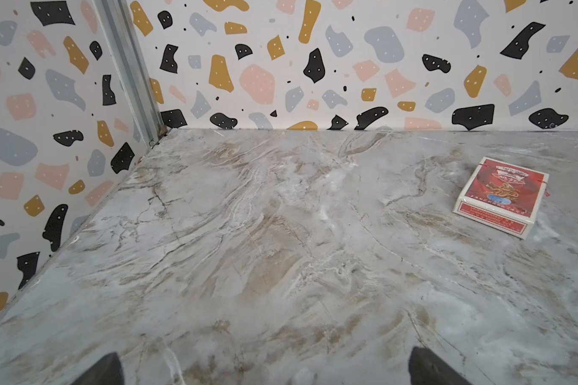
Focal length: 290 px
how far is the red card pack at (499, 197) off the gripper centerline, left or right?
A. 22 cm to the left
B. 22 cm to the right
B
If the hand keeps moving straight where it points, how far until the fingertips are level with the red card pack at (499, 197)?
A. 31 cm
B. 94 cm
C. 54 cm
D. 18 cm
D
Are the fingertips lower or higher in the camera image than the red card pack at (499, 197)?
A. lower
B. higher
A
